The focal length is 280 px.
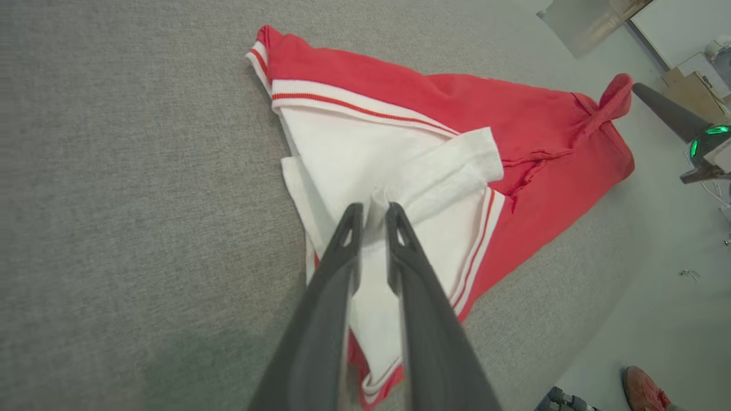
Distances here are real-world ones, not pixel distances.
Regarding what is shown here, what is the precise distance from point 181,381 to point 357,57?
0.658 feet

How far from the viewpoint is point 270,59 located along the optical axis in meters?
0.160

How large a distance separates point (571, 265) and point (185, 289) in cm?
30.0

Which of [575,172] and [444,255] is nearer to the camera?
[444,255]

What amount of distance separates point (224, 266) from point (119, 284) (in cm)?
4.0

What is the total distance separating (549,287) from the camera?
8.96 inches

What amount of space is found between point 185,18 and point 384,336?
0.718ft

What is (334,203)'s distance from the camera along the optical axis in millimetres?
147

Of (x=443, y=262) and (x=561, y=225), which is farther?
(x=561, y=225)

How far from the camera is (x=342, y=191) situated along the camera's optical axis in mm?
152

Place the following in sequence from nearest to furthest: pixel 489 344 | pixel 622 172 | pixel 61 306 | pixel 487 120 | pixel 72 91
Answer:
1. pixel 61 306
2. pixel 72 91
3. pixel 489 344
4. pixel 487 120
5. pixel 622 172

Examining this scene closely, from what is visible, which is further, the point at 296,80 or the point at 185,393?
the point at 296,80

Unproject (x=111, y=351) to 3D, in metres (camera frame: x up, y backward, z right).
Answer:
(-0.060, -0.102, -0.098)

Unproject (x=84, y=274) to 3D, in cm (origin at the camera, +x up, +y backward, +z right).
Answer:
(-3.1, -10.6, -11.2)

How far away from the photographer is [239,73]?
0.555 feet

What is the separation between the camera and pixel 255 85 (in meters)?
0.171

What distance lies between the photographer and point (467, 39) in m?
0.314

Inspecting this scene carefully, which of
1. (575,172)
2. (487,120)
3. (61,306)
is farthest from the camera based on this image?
(575,172)

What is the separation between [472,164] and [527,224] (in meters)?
0.096

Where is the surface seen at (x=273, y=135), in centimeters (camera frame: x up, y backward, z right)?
(3.5, -16.2, -5.3)

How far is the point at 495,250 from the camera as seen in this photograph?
19.6 cm

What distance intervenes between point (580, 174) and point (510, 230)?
0.150m

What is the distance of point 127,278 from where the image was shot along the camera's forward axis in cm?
11.2
